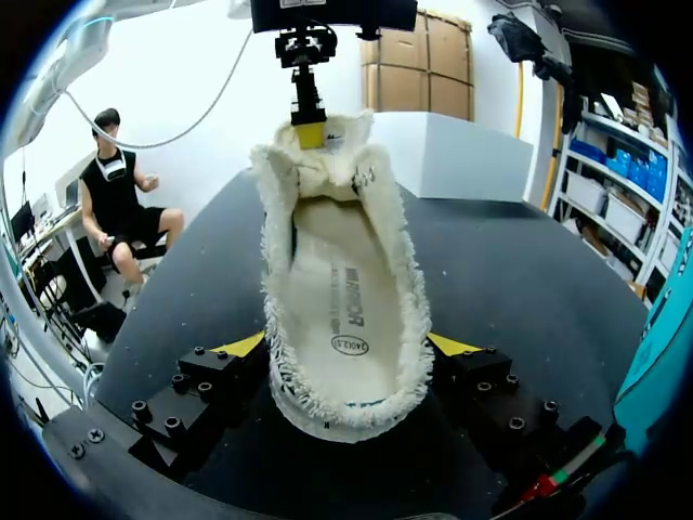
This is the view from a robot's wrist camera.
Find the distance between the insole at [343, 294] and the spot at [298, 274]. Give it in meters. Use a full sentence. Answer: As the crow flies, the insole at [343, 294] to the spot at [298, 274] is 0.029 meters.
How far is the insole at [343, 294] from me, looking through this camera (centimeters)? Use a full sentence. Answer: The insole at [343, 294] is at a depth of 12.7 centimeters.
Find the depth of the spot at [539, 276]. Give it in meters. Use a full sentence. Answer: The estimated depth of the spot at [539, 276] from the camera is 0.180 meters.
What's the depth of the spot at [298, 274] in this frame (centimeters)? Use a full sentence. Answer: The spot at [298, 274] sits 13.2 centimeters from the camera.
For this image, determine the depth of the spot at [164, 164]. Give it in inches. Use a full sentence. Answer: Seen from the camera, the spot at [164, 164] lies at a depth of 47.2 inches.
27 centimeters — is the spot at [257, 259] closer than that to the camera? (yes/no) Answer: yes
